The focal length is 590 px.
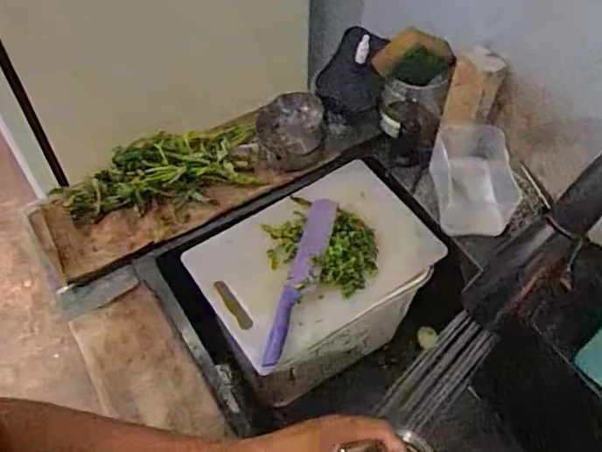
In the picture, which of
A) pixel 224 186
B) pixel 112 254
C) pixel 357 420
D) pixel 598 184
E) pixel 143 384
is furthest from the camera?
pixel 224 186

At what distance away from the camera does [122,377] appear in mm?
670

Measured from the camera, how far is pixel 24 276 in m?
1.898

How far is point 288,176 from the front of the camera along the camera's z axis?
2.766 feet

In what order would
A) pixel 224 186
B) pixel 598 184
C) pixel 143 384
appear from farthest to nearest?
1. pixel 224 186
2. pixel 143 384
3. pixel 598 184

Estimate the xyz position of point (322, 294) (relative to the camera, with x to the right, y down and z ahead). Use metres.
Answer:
(0.027, 0.085, 0.732)

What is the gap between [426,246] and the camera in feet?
2.577

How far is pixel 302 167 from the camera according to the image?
0.842 m

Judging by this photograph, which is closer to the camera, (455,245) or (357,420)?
(357,420)

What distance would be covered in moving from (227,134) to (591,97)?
1.604ft

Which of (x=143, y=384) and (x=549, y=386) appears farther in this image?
(x=549, y=386)

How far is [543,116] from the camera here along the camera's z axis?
0.764 meters

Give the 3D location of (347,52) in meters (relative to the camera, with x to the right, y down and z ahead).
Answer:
(0.068, -0.251, 0.857)

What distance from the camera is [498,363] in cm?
86.5

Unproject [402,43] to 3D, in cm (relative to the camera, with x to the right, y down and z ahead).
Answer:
(13.7, -24.8, 80.3)

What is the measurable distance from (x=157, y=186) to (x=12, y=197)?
1.486 m

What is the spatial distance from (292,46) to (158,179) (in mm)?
257

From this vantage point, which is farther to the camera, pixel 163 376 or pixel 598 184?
pixel 163 376

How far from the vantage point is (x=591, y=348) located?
2.172 ft

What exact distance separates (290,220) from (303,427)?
348 millimetres

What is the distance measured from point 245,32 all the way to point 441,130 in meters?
0.310

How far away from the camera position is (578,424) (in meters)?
0.816

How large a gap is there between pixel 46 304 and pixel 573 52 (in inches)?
65.33
